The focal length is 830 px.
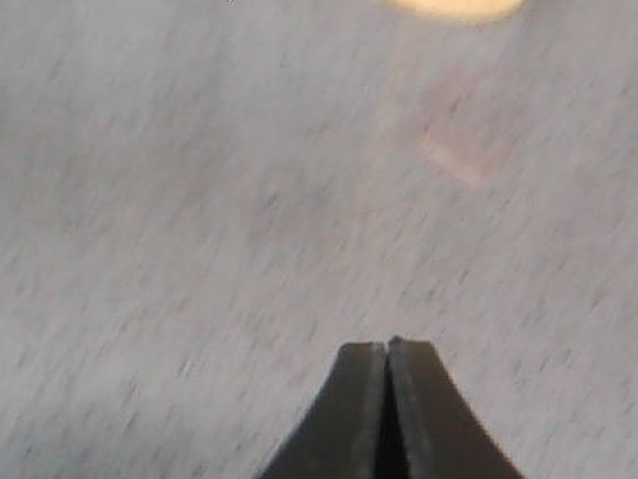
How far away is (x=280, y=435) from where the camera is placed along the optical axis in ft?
0.964

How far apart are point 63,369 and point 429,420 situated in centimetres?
23.2

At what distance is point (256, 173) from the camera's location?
1.249 feet

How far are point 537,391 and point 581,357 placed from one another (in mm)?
29

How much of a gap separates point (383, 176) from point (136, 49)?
0.472 feet

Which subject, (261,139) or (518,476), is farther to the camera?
(261,139)

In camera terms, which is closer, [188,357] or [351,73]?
[188,357]

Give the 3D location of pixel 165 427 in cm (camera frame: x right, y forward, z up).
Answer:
(-5.1, 28.9, -6.3)

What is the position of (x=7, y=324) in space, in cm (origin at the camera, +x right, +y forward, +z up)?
(-10.9, 30.7, -2.9)

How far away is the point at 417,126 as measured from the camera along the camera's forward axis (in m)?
0.426

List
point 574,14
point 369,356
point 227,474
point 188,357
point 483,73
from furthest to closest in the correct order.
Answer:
point 574,14 → point 483,73 → point 188,357 → point 227,474 → point 369,356

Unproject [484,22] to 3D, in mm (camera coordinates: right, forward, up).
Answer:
(103, 508, 135)

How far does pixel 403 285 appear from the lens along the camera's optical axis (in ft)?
1.148

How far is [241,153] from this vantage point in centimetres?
38.9

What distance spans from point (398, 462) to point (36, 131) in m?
0.325

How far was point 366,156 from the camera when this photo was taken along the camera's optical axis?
40.2 centimetres

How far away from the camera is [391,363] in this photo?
0.104 m

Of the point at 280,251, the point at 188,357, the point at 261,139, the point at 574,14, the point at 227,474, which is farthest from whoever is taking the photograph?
the point at 574,14

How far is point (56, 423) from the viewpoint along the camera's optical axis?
28.4 centimetres

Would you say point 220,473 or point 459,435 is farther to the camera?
point 220,473

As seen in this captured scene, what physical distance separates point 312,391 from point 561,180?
0.187 m

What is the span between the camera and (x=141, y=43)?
0.433 meters

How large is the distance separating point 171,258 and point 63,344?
0.181ft
